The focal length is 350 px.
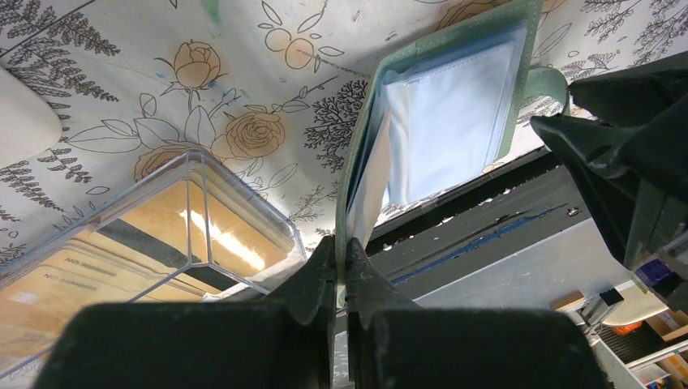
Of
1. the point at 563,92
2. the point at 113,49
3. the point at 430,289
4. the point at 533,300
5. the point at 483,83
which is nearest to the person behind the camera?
the point at 113,49

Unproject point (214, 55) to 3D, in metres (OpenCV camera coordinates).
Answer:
(-0.049, -0.053, 0.128)

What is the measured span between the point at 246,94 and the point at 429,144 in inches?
3.68

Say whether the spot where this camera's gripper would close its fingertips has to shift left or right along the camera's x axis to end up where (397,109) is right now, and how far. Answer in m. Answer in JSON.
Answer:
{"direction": "right", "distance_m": 0.025}

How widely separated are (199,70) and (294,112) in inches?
1.67

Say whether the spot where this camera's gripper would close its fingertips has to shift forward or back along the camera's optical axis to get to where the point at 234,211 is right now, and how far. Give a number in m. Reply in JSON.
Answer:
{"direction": "forward", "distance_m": 0.022}

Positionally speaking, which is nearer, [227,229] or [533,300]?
[227,229]

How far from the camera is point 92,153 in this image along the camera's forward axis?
0.14 m

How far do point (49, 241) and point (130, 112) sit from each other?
0.09 m

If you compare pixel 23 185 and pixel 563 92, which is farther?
pixel 563 92

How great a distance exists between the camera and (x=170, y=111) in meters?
0.14

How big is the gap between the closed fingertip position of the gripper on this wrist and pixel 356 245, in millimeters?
23

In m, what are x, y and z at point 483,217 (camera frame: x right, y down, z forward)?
(0.112, 0.016, 0.284)

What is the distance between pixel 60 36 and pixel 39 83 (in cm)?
2.0

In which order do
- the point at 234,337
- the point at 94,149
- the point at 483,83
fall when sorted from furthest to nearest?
the point at 483,83 → the point at 94,149 → the point at 234,337

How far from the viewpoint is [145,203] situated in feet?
0.49

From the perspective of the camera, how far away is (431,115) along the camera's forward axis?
0.546ft

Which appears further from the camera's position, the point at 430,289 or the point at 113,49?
the point at 430,289

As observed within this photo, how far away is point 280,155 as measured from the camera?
0.568ft

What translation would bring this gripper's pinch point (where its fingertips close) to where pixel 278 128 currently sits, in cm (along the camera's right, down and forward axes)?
(-2.9, -5.1, 1.2)

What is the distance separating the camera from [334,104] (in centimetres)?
16.1

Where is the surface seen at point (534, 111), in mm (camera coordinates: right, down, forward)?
(112, -52, 206)

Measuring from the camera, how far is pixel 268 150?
169 millimetres

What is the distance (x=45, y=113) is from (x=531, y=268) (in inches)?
17.61

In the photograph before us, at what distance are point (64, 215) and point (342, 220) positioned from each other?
133 mm

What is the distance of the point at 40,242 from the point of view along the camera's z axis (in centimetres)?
16.8

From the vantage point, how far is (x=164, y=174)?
153 mm
